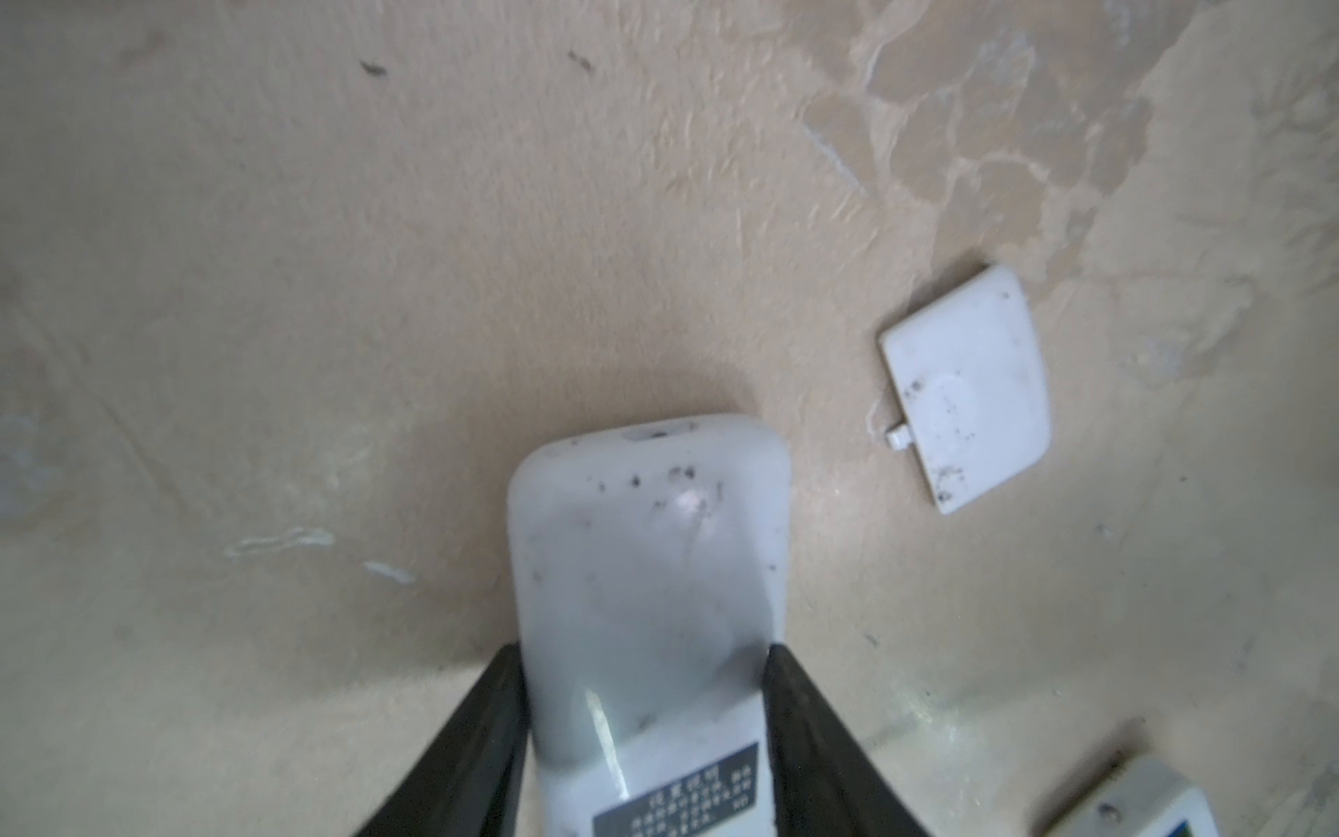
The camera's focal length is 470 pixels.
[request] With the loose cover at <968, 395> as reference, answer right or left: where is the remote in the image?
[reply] Left
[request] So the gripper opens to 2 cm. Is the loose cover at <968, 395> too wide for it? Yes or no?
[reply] Yes
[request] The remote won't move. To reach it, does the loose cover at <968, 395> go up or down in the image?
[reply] Down
